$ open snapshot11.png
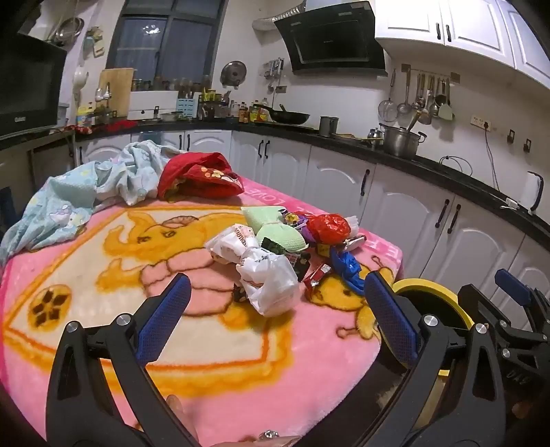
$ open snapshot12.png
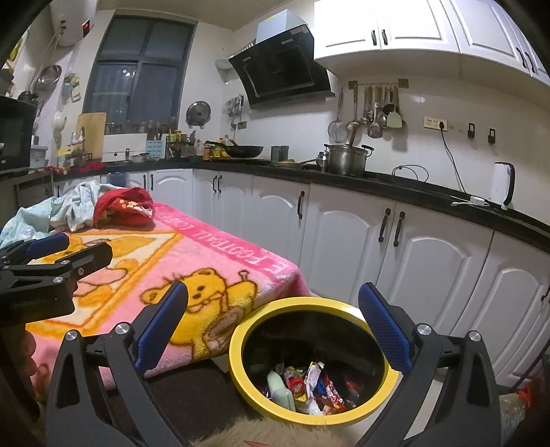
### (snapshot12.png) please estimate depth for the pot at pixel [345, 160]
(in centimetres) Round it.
108

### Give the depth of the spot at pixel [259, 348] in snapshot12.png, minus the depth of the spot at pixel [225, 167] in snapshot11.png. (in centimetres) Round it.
-22

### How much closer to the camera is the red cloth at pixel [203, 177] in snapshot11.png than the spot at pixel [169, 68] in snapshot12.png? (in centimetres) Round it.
125

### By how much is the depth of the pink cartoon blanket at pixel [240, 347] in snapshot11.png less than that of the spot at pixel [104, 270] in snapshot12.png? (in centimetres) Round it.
12

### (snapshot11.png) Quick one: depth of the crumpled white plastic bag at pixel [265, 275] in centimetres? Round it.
22

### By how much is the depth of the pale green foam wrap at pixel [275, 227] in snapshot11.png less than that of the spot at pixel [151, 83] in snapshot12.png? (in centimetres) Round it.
134

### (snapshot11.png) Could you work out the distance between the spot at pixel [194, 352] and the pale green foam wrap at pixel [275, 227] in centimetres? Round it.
23

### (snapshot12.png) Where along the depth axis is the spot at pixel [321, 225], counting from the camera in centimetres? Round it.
91

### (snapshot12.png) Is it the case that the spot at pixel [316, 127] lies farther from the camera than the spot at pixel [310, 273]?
Yes

